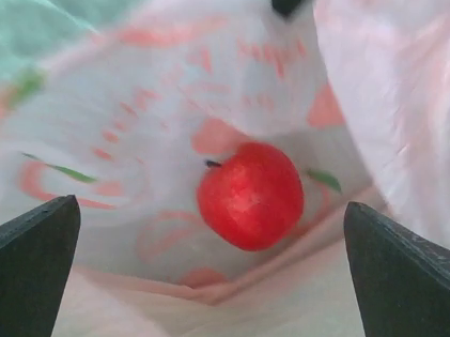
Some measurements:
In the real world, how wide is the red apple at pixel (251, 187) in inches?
3.2 inches

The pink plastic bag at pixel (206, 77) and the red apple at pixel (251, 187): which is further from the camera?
the pink plastic bag

